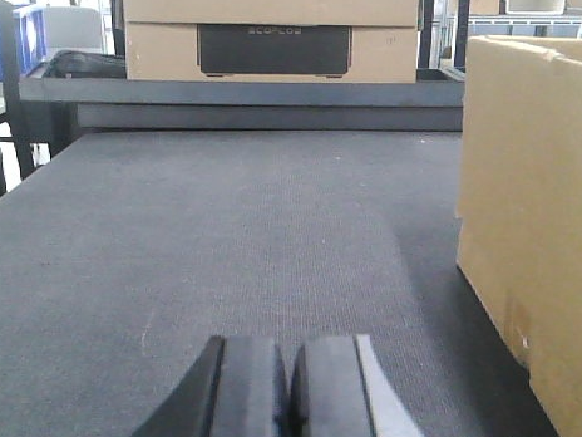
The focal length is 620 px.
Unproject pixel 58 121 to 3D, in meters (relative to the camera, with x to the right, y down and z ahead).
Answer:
(-0.512, -0.214, 1.335)

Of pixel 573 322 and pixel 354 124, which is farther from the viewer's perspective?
pixel 354 124

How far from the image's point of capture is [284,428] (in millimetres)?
81

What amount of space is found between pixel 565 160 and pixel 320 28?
0.720m

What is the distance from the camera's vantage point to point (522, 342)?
0.389 m

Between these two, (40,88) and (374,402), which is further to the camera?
(40,88)

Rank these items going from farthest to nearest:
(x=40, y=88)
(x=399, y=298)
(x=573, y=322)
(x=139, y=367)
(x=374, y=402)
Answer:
(x=40, y=88) → (x=399, y=298) → (x=139, y=367) → (x=573, y=322) → (x=374, y=402)

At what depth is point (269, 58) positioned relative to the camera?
98.0 centimetres

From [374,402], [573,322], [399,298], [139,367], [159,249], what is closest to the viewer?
[374,402]

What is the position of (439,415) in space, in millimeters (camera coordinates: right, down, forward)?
(84, 112, 357)

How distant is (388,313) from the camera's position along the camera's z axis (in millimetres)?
460

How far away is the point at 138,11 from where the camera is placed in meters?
0.935

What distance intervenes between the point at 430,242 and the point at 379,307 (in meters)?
0.139

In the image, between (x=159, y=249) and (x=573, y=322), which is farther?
(x=159, y=249)

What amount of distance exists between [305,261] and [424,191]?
245 millimetres

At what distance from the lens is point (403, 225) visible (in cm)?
62.4

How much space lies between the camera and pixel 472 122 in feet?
1.552

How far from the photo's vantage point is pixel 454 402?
0.366m

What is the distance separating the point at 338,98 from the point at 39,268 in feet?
1.955

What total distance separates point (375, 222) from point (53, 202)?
1.177ft

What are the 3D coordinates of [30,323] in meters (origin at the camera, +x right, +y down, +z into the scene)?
(-0.187, 0.075, 0.441)

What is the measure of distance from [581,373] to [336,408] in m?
0.266

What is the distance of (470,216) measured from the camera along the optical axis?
19.32 inches
